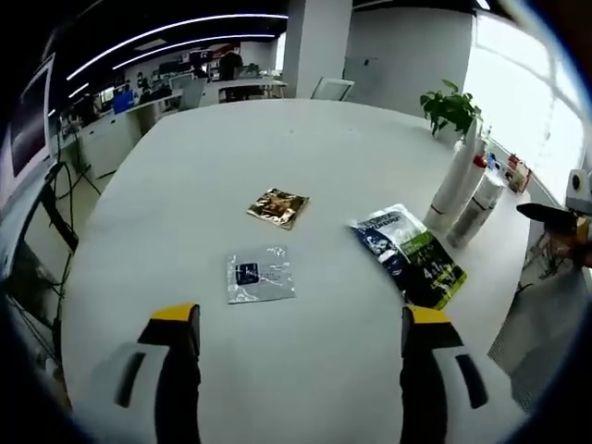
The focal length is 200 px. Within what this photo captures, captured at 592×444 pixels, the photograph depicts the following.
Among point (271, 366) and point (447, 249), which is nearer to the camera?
point (271, 366)

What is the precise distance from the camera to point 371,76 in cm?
237.3

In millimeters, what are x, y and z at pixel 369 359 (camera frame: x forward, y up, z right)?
(132, -121, 61)

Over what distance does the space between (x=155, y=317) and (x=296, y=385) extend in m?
0.12

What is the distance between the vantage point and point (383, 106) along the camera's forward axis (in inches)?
97.23

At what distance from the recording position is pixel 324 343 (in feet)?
0.47

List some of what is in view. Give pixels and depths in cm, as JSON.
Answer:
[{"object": "silver sachet", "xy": [259, 274], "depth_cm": 18.9}, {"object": "white table", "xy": [305, 157], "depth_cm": 37.7}, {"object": "green-and-blue pouch", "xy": [411, 254], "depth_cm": 21.4}, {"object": "gold sachet", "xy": [277, 207], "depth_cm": 26.1}]

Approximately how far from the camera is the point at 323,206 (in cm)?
27.1

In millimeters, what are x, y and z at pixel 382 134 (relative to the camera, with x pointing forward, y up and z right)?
(577, 296, 281)

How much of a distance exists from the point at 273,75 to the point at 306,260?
529.0 centimetres

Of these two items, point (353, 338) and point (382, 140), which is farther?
point (382, 140)

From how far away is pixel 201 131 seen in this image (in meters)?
0.48

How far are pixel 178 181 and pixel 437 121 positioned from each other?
106.6 cm

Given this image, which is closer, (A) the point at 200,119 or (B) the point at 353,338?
(B) the point at 353,338

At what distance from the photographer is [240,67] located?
257.6cm

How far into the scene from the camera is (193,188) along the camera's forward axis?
0.28m

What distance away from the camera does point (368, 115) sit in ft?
2.64

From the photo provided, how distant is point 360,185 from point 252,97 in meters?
3.16
